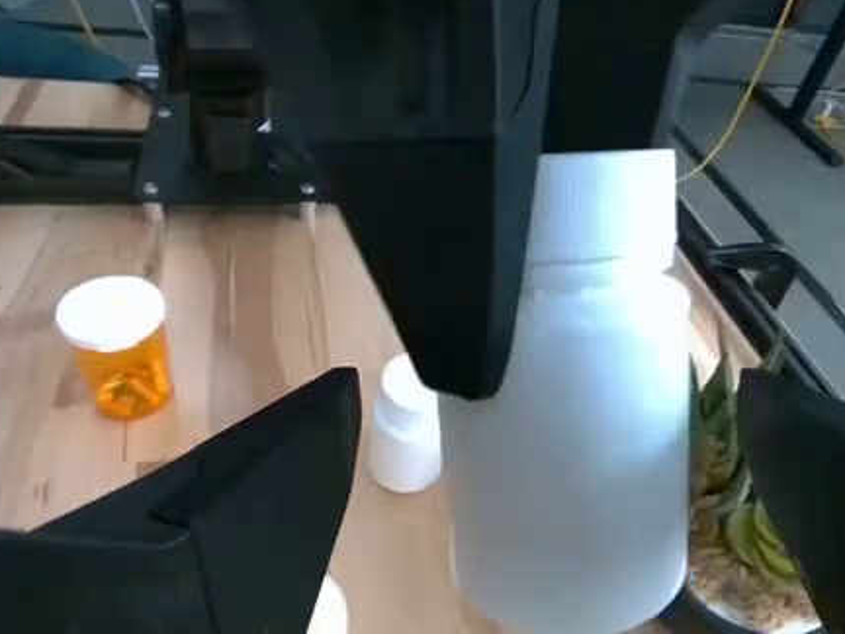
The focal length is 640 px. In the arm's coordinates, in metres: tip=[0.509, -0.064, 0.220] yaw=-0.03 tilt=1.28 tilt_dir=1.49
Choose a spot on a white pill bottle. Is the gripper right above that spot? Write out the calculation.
White pill bottle: at (562, 449)
Spot straight below the gripper: (561, 388)
Offset right in the picture ≈ -0.004 m
Offset up in the picture ≈ -0.022 m
Picture right, in the arm's axes = (cos(yaw), sin(yaw)) = (cos(-0.03), sin(-0.03)) = (1.000, -0.030)
Picture up, in the arm's axes = (-sin(yaw), cos(yaw)) = (0.030, 1.000)
Move = offset right · picture right + offset up · picture up = -0.004 · (1.000, -0.030) + (-0.022) · (0.030, 1.000) = (-0.005, -0.022) m
New position = tip + move = (0.509, -0.064) + (-0.005, -0.022) = (0.504, -0.086) m
Distance to move = √((-0.005)² + (-0.022)²) = 0.023 m
Lined up (within 0.02 m)? 0.023 ≥ 0.02, so no
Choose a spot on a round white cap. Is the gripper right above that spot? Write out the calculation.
Round white cap: at (110, 312)
Spot straight below the gripper: (561, 388)
Offset right in the picture ≈ -0.178 m
Offset up in the picture ≈ 0.154 m
Picture right, in the arm's axes = (cos(yaw), sin(yaw)) = (cos(-0.03), sin(-0.03)) = (1.000, -0.030)
Picture up, in the arm's axes = (-sin(yaw), cos(yaw)) = (0.030, 1.000)
Move = offset right · picture right + offset up · picture up = -0.178 · (1.000, -0.030) + 0.154 · (0.030, 1.000) = (-0.173, 0.159) m
New position = tip + move = (0.509, -0.064) + (-0.173, 0.159) = (0.336, 0.095) m
Distance to move = √((-0.173)² + 0.159²) = 0.235 m
Lined up (within 0.02 m)? 0.235 ≥ 0.02, so no
